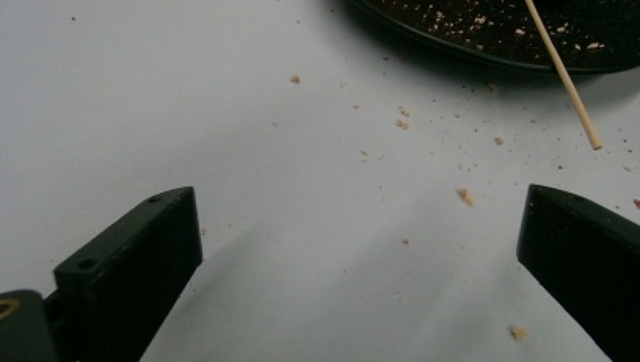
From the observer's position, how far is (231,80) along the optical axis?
15.9 centimetres

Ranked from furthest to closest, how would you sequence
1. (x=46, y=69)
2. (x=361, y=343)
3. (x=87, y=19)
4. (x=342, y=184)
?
(x=87, y=19) > (x=46, y=69) > (x=342, y=184) > (x=361, y=343)

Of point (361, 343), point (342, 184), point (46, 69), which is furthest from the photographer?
point (46, 69)

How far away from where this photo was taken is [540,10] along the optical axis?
19.5 centimetres

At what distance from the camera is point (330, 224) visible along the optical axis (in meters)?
0.123

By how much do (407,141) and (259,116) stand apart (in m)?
0.065

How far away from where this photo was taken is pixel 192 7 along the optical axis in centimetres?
18.9

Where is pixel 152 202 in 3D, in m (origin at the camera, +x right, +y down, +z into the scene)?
(-0.039, 0.005, 0.080)

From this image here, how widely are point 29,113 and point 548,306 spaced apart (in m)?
0.211

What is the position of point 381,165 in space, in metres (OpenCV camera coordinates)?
(0.025, -0.006, 0.139)

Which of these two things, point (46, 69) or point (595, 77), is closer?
point (46, 69)

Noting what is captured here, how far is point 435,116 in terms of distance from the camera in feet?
0.511

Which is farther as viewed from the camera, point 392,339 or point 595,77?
point 595,77

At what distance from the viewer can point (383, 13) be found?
0.157 metres

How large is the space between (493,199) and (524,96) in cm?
6.9

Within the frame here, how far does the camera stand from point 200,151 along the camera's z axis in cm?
13.7

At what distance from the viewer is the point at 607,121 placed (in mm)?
162

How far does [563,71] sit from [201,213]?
15.5cm

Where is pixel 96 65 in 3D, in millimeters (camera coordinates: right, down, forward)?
(-105, -55, 159)

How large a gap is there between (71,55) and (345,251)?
15.9cm

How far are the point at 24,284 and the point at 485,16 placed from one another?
236 mm

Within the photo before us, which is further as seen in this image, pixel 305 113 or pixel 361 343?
pixel 305 113

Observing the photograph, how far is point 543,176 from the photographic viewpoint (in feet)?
0.464
